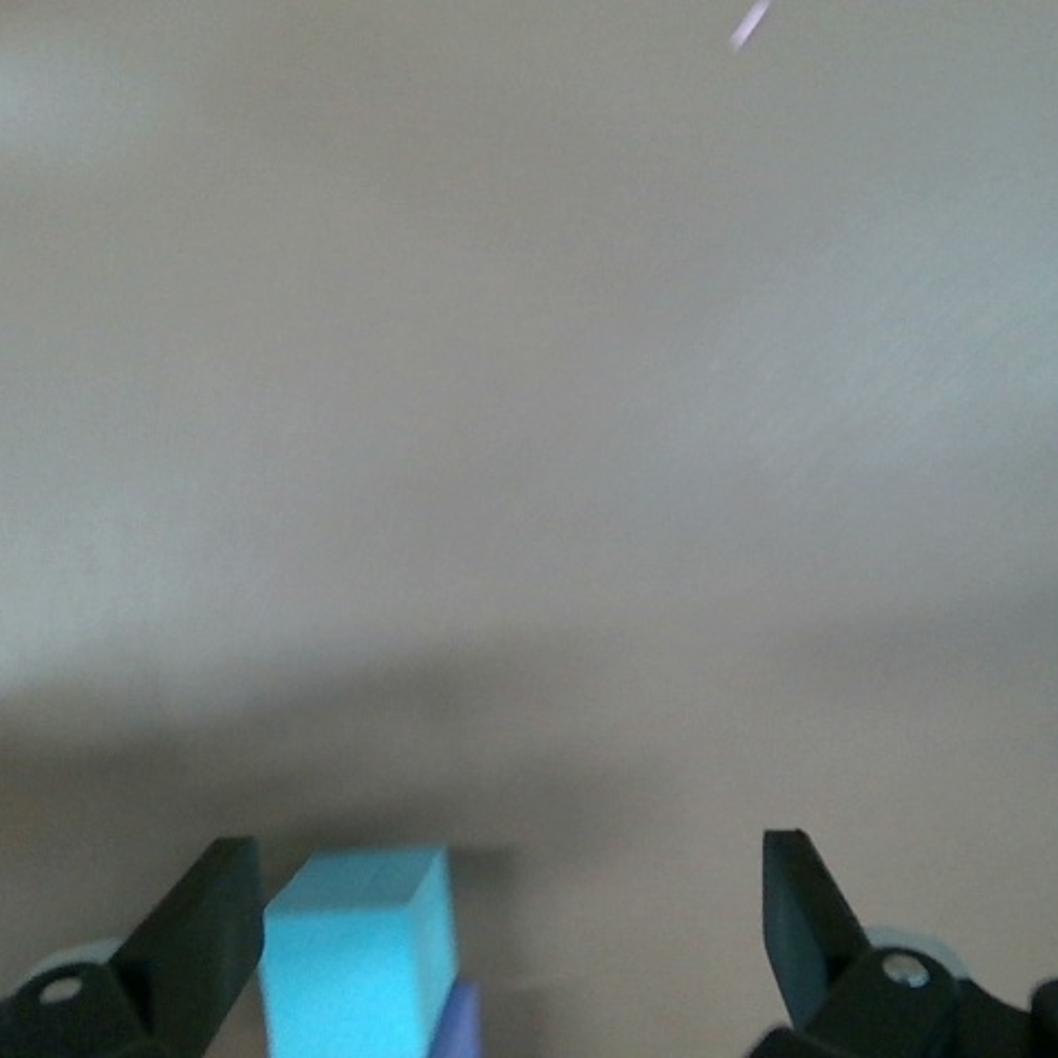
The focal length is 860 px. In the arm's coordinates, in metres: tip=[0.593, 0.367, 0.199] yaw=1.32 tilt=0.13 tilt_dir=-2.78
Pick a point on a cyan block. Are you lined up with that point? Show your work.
Cyan block: at (362, 946)
Going straight down, the gripper lands at: (578, 665)
Offset right in the image ≈ -0.077 m
Offset up in the image ≈ -0.092 m
Image right, in the arm's axes = (cos(yaw), sin(yaw)) = (cos(1.32), sin(1.32)) = (0.248, 0.969)
Image up, in the arm's axes = (-sin(yaw), cos(yaw)) = (-0.969, 0.248)
Move = offset right · image right + offset up · image up = -0.077 · (0.248, 0.969) + (-0.092) · (-0.969, 0.248) = (0.070, -0.097) m
Target = tip + move = (0.593, 0.367) + (0.070, -0.097) = (0.663, 0.270) m
Distance to move = √(0.070² + (-0.097)²) = 0.120 m
Lined up (within 0.02 m)? 0.120 ≥ 0.02, so no
